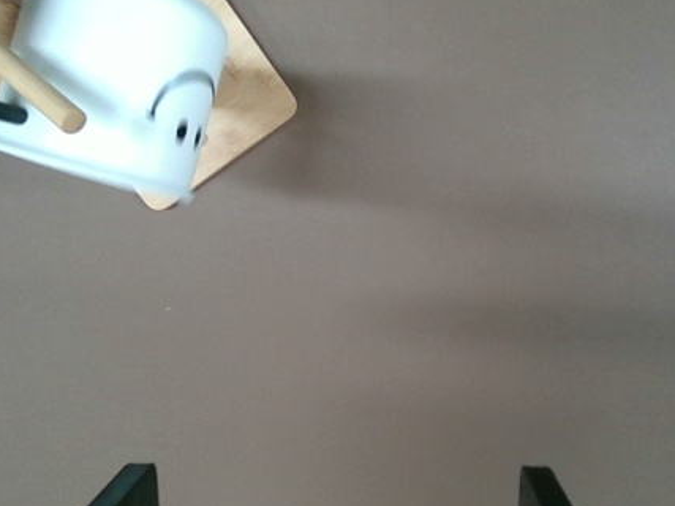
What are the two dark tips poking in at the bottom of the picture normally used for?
They look like the tips of the gripper's fingers, which are used for grasping and holding things.

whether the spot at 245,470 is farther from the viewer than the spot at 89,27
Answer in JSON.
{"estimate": true}

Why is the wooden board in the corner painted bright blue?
The board isn't blue; it has a light, natural wood colour.

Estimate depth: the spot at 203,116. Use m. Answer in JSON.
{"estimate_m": 0.300}

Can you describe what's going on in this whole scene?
The camera looks at a mostly empty, plain greyish-brown surface with soft shadows across it. In the upper left there is a glossy white object with simple black face-like markings, along with a light wooden board with rounded corners and a wooden rod. Two dark gripper tips show at the bottom edge.

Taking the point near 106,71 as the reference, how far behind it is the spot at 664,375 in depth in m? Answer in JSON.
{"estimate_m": 0.289}

